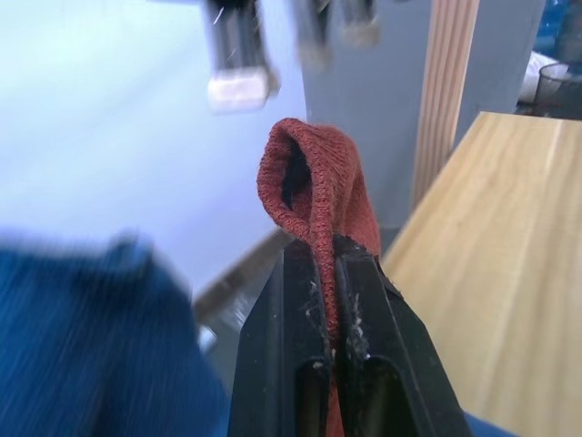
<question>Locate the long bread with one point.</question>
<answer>I can't see the long bread here.</answer>
<question>Point x=532, y=127: more than 0.2m from the lens or not? Answer yes or no.</question>
<answer>Yes</answer>
<question>How far do you reckon point x=494, y=303 is from point x=285, y=255? (in m) No need to be exact. Reply in plain English.</question>
<answer>Around 0.24m, point to point.</answer>
<question>How far back from the lens is the rust-red sock? (in m) No need to be exact. Reply in plain English.</question>
<answer>Approximately 0.09m.</answer>
